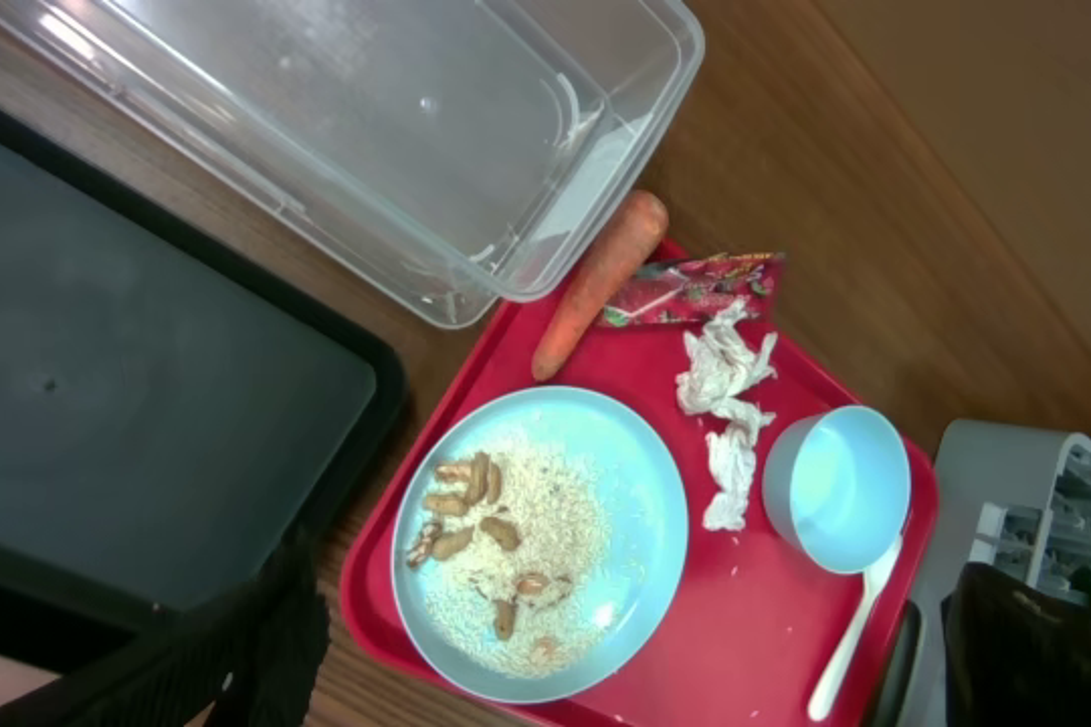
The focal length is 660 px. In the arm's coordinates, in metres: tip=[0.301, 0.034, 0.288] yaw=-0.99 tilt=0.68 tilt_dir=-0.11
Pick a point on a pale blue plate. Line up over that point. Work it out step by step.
Pale blue plate: at (570, 417)
Spot straight below the gripper: (382, 448)
Error right in the image ≈ 0.108 m
Error up in the image ≈ 0.017 m
Image right, in the arm's axes = (cos(yaw), sin(yaw)) = (cos(-0.99), sin(-0.99)) = (0.549, -0.836)
Image up, in the arm's axes = (-sin(yaw), cos(yaw)) = (0.836, 0.549)
Move = error right × image right + error up × image up = 0.108 × (0.549, -0.836) + 0.017 × (0.836, 0.549) = (0.074, -0.081) m
Target = tip + move = (0.301, 0.034) + (0.074, -0.081) = (0.375, -0.047) m
Distance to move = √(0.074² + (-0.081)²) = 0.110 m
Already lined up (within 0.02 m)? 0.110 ≥ 0.02, so no
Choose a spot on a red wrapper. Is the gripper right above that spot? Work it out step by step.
Red wrapper: at (679, 291)
Spot straight below the gripper: (382, 448)
Error right in the image ≈ 0.181 m
Error up in the image ≈ 0.100 m
Image right, in the arm's axes = (cos(yaw), sin(yaw)) = (cos(-0.99), sin(-0.99)) = (0.549, -0.836)
Image up, in the arm's axes = (-sin(yaw), cos(yaw)) = (0.836, 0.549)
Move = error right × image right + error up × image up = 0.181 × (0.549, -0.836) + 0.100 × (0.836, 0.549) = (0.183, -0.096) m
Target = tip + move = (0.301, 0.034) + (0.183, -0.096) = (0.484, -0.062) m
Distance to move = √(0.183² + (-0.096)²) = 0.207 m
Lined up (within 0.02 m)? 0.207 ≥ 0.02, so no
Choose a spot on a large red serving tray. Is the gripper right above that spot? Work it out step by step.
Large red serving tray: at (728, 665)
Spot straight below the gripper: (382, 448)
Error right in the image ≈ 0.237 m
Error up in the image ≈ -0.160 m
Image right, in the arm's axes = (cos(yaw), sin(yaw)) = (cos(-0.99), sin(-0.99)) = (0.549, -0.836)
Image up, in the arm's axes = (-sin(yaw), cos(yaw)) = (0.836, 0.549)
Move = error right × image right + error up × image up = 0.237 × (0.549, -0.836) + (-0.160) × (0.836, 0.549) = (-0.004, -0.286) m
Target = tip + move = (0.301, 0.034) + (-0.004, -0.286) = (0.297, -0.252) m
Distance to move = √((-0.004)² + (-0.286)²) = 0.286 m
Lined up (within 0.02 m)? 0.286 ≥ 0.02, so no
